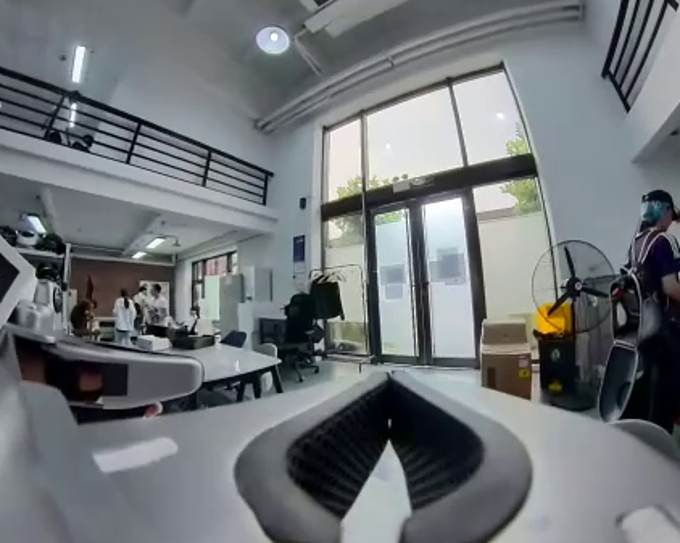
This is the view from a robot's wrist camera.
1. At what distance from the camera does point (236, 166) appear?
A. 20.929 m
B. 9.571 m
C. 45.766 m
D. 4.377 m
D.
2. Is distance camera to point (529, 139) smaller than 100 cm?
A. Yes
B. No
B.
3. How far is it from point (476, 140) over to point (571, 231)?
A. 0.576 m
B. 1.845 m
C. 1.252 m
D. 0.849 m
B.
